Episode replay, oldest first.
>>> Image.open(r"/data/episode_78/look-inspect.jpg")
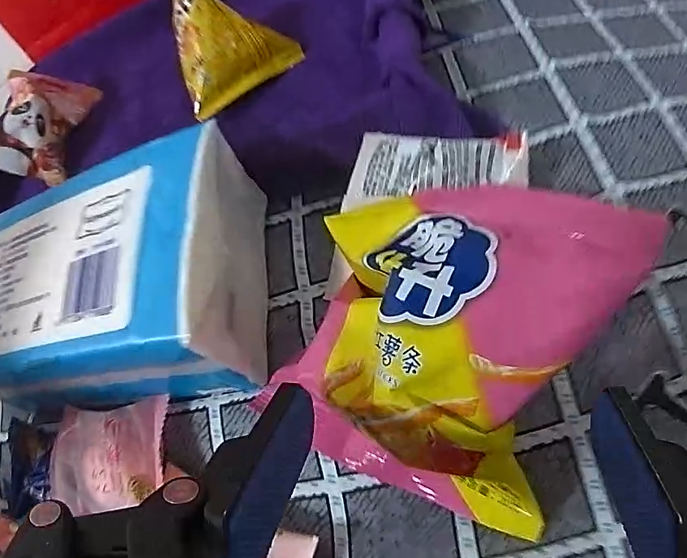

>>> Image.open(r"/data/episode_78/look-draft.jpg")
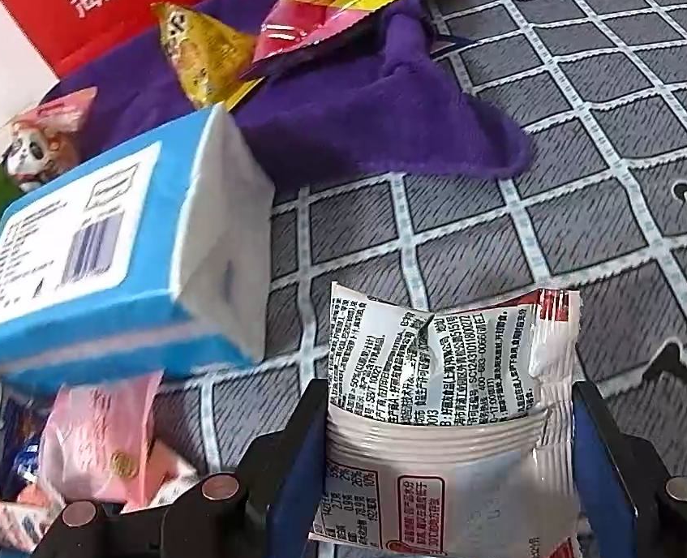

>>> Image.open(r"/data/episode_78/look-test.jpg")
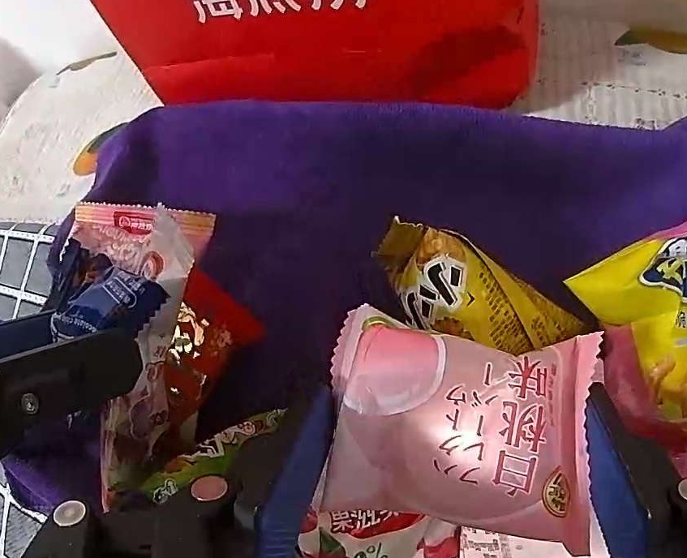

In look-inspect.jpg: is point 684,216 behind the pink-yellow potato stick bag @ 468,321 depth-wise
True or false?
true
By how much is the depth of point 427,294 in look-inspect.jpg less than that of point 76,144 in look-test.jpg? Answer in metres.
0.232
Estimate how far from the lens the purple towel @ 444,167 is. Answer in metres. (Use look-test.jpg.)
0.210
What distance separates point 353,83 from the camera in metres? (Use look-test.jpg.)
0.233
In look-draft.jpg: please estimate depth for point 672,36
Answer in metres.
0.196
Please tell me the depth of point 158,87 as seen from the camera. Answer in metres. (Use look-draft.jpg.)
0.351
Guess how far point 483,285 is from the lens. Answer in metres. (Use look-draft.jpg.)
0.164
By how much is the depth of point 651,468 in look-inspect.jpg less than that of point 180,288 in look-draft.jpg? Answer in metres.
0.077
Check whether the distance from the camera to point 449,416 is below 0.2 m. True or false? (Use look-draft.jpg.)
true
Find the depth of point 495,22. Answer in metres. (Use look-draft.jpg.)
0.246
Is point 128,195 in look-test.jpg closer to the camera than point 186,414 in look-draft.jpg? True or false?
false
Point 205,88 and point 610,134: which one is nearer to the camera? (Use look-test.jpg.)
point 610,134
